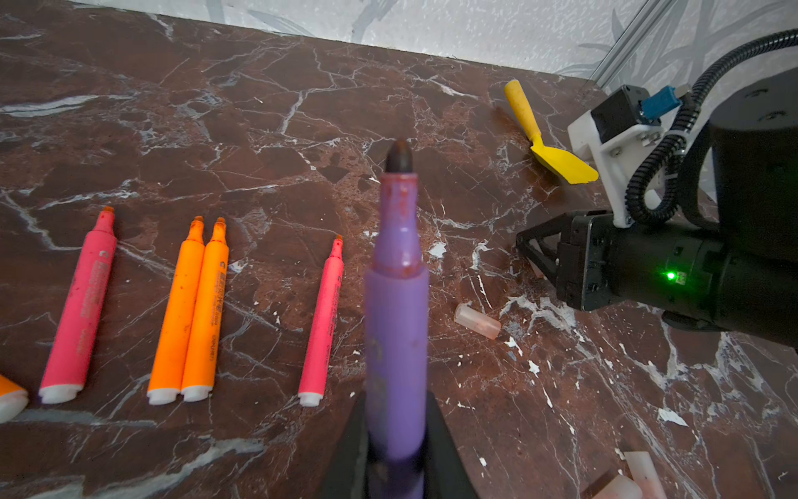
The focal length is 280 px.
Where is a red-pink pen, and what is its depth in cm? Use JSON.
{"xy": [320, 344], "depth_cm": 18.8}
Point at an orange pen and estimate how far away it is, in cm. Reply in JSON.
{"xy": [176, 331], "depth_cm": 16.9}
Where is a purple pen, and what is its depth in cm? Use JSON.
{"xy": [397, 466], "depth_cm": 6.1}
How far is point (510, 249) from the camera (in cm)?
29.9
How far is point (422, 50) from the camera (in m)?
0.526
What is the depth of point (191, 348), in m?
0.168
